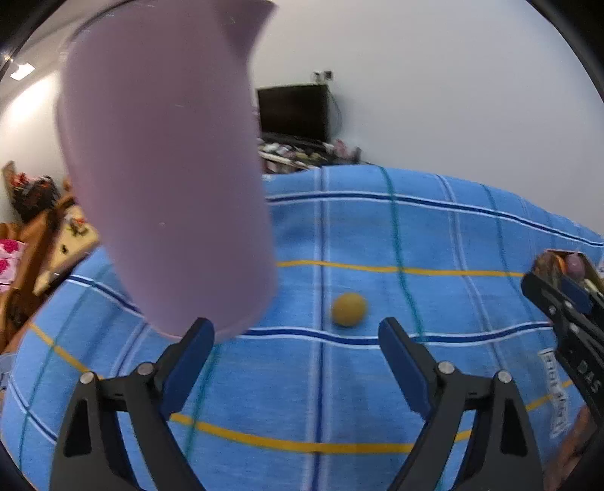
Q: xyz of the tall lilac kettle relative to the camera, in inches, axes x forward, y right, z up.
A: (2.8, -2.3, 2.3)
